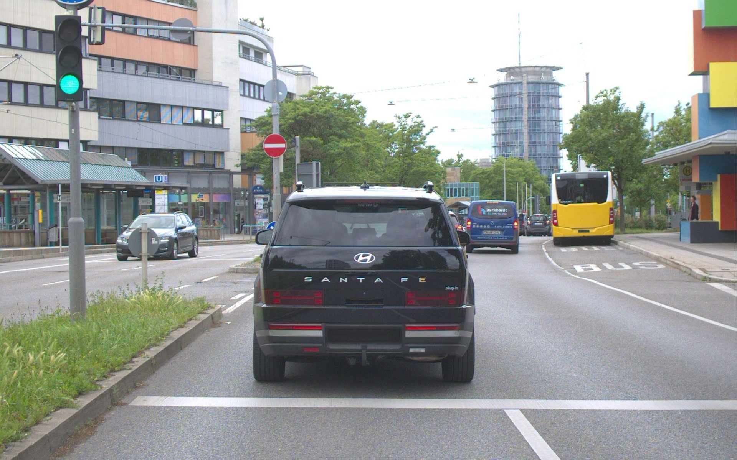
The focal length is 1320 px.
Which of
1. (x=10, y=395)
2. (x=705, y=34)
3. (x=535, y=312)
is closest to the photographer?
(x=10, y=395)

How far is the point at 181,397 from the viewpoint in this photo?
10.7 metres

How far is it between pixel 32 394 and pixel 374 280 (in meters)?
2.68

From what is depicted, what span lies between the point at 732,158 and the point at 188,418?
4098 centimetres

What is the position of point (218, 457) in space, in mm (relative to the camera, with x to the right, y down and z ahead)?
(-907, 1417, 8085)

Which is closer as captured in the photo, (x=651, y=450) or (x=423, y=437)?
(x=651, y=450)

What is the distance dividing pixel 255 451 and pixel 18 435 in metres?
1.45

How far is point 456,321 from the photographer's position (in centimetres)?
985

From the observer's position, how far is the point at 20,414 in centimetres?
829

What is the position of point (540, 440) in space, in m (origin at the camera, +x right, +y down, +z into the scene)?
(1.15, 1.41, 8.69)

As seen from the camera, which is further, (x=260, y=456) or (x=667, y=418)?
(x=667, y=418)

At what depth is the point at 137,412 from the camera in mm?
9701

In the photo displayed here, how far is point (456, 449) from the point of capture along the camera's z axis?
331 inches

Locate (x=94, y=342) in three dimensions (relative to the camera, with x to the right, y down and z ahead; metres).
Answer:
(-2.37, 1.02, 11.50)

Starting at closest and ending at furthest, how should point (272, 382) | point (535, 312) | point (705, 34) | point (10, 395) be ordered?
point (10, 395)
point (272, 382)
point (535, 312)
point (705, 34)

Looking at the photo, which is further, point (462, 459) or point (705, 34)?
point (705, 34)

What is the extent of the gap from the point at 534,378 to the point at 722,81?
37523 millimetres

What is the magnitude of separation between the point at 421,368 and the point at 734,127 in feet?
131

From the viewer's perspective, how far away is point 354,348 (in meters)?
10.1

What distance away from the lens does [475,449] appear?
27.5 ft

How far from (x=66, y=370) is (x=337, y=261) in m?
2.14

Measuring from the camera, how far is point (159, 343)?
12.9m

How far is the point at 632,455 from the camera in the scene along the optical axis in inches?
327
